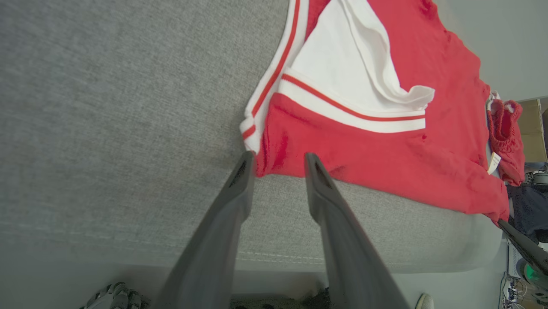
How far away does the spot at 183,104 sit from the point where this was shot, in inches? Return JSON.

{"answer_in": 4.0}

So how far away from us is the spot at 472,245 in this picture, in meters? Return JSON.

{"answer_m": 0.314}

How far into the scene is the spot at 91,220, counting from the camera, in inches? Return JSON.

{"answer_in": 3.7}

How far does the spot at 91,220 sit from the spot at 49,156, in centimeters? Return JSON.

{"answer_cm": 3.3}

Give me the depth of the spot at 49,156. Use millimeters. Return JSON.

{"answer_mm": 82}

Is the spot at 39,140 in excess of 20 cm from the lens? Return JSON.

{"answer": false}

